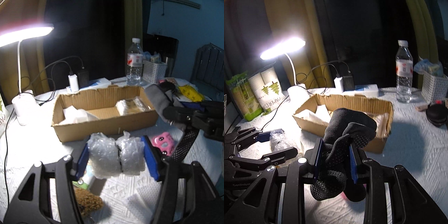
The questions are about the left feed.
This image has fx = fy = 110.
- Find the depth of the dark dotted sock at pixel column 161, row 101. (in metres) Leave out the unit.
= 0.142
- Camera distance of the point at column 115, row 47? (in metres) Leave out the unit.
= 0.882
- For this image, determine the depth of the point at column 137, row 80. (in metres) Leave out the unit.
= 0.450
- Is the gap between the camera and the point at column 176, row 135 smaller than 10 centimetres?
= Nope
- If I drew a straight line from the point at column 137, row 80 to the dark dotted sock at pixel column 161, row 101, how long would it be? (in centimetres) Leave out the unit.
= 33.5
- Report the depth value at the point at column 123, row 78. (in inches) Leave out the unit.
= 21.5
